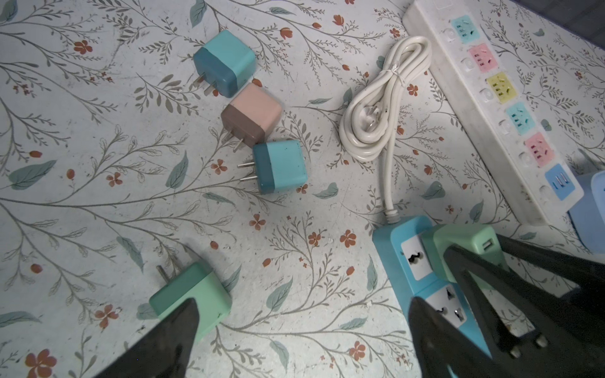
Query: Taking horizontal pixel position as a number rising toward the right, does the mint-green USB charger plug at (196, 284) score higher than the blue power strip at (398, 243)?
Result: no
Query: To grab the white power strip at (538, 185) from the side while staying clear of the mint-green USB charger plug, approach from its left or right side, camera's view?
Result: right
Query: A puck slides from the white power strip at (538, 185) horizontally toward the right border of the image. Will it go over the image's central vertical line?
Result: no
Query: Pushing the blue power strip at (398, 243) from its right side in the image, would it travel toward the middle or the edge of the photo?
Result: the middle
